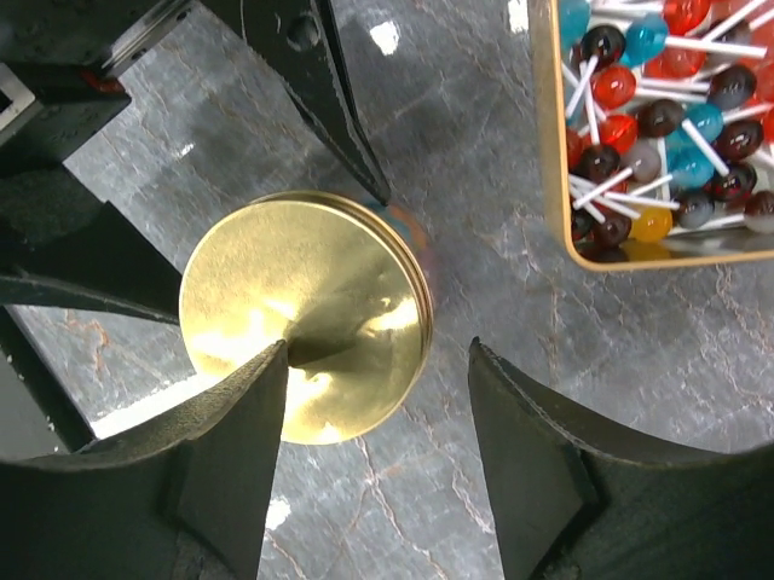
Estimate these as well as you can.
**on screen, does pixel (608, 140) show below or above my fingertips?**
Above.

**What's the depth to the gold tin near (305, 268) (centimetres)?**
14 centimetres.

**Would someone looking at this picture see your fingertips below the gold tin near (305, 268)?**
Yes.

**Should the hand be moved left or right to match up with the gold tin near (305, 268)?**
Left.

